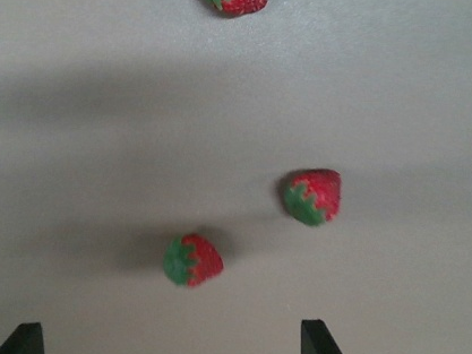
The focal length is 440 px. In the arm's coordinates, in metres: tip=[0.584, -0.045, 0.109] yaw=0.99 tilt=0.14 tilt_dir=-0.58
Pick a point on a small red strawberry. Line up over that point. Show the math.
Small red strawberry: pixel (314, 190)
Spot straight below the gripper: (182, 220)
Gap right in the image ~ 0.074 m
Gap up in the image ~ 0.026 m
Image right, in the arm's axes = (cos(yaw), sin(yaw)) = (cos(0.99), sin(0.99)) = (0.549, 0.836)
Image up, in the arm's axes = (-sin(yaw), cos(yaw)) = (-0.836, 0.549)
Move = gap right * image right + gap up * image up = 0.074 * (0.549, 0.836) + 0.026 * (-0.836, 0.549) = (0.019, 0.076) m
Goal = tip + move = (0.584, -0.045) + (0.019, 0.076) = (0.603, 0.031) m
Distance to move = sqrt(0.019**2 + 0.076**2) = 0.078 m
Lined up before moving (within 0.02 m)? 0.078 >= 0.02, so no
